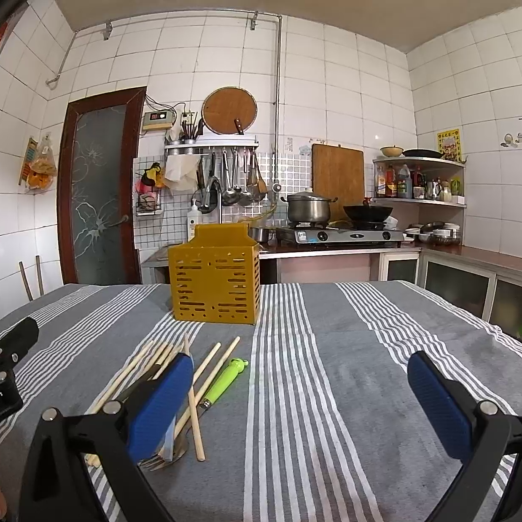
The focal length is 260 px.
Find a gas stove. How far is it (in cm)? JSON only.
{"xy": [303, 235], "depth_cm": 126.5}
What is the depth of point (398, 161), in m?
1.746
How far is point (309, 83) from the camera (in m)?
1.550
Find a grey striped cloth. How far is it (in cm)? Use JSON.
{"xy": [322, 448], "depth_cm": 17.7}
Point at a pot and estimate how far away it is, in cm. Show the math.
Position in the image: (308, 206)
Edges: (309, 191), (309, 222)
Size in the image = 222 − 191 = 31 px
Real size ≈ 17.1 cm
Depth = focal length × real size ÷ size in the image = 260 × 17.1 ÷ 31 = 143.4 cm
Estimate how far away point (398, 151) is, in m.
1.697
